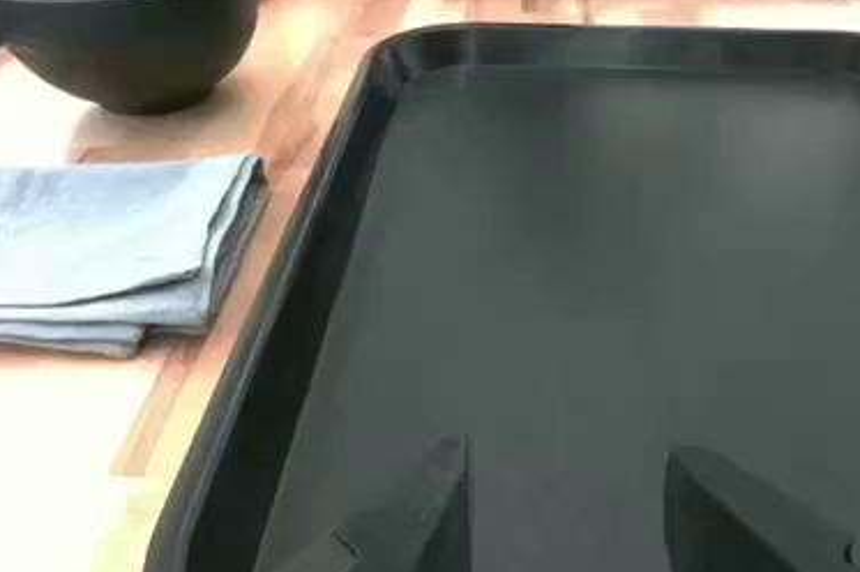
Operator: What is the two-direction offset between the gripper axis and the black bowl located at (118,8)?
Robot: 233 mm to the left / 89 mm up
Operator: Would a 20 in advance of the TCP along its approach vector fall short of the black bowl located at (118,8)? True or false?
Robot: false
